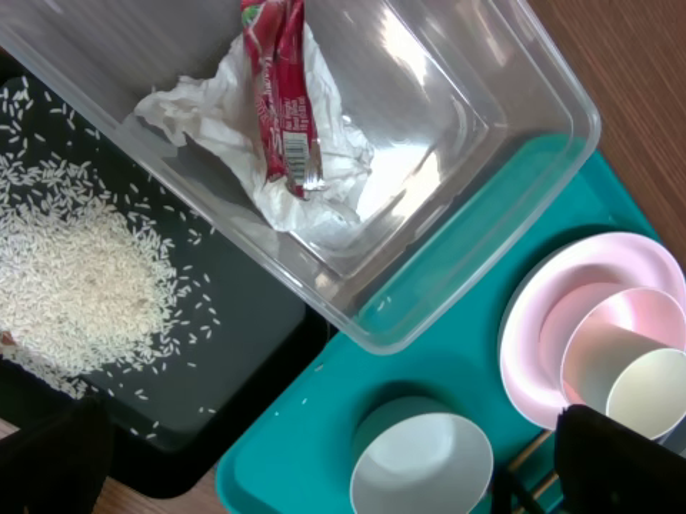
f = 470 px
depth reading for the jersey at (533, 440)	jersey not visible
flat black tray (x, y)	(250, 343)
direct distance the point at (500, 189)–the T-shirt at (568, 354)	not visible
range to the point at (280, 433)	38 cm
